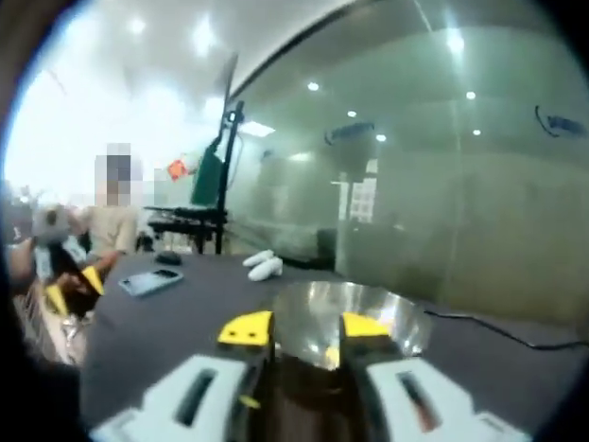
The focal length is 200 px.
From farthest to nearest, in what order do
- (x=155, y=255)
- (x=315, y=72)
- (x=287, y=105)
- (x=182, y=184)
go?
(x=182, y=184) > (x=287, y=105) > (x=315, y=72) > (x=155, y=255)

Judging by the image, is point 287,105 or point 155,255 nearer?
point 155,255

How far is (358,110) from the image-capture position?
0.634 m

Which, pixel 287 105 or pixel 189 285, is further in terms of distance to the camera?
pixel 287 105

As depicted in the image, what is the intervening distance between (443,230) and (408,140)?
282 mm

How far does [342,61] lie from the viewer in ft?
2.252

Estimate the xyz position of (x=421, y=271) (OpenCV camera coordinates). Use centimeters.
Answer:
(34.3, 13.7, 45.2)

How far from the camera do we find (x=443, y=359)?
181mm

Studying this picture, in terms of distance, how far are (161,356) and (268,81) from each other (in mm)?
1690

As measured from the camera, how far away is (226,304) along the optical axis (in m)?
0.356

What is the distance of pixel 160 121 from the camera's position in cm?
231.2

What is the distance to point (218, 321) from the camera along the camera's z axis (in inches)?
11.33

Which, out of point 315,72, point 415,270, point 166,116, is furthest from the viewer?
point 166,116

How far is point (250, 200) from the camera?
131.7 cm

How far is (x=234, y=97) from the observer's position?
1877mm

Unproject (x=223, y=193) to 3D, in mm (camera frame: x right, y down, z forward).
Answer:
(-332, -128, 885)

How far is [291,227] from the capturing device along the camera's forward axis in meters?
0.938

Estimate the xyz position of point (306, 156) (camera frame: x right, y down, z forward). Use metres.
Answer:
(0.054, -0.291, 0.868)

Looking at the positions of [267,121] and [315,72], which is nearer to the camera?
[315,72]

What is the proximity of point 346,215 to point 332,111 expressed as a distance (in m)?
0.451

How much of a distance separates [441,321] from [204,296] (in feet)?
1.660

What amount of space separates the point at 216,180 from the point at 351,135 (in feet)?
2.042

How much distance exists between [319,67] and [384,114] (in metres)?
0.556
